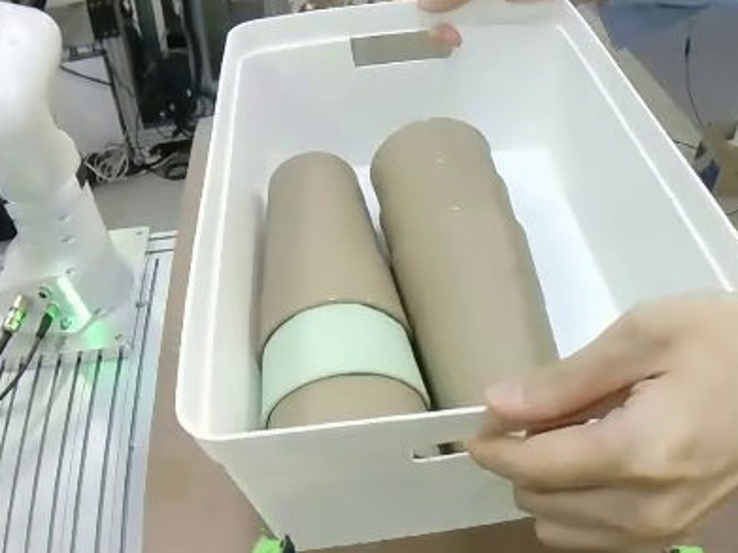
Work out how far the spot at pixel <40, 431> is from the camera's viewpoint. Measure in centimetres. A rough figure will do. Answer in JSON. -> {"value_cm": 76}
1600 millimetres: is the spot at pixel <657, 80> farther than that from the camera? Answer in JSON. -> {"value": true}
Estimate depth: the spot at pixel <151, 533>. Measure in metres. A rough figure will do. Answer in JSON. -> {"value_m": 0.51}
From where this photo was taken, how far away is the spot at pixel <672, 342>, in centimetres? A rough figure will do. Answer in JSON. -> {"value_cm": 20}
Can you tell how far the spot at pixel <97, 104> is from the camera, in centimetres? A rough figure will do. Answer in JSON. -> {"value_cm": 234}
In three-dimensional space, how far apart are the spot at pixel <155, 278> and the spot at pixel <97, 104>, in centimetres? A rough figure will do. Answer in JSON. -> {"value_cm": 170}
